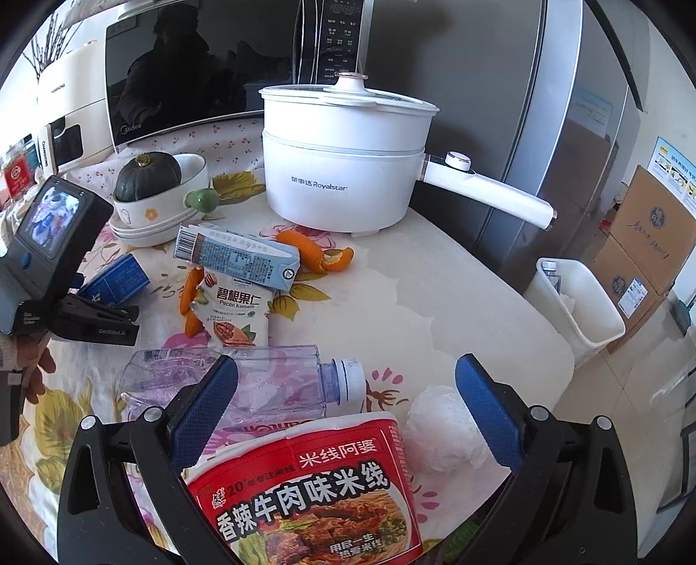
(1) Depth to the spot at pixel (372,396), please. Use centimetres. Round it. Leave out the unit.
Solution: 20
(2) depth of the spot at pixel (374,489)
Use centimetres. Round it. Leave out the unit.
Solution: 10
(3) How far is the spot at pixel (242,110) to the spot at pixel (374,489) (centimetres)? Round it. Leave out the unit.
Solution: 53
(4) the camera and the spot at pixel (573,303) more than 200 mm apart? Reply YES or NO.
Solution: YES
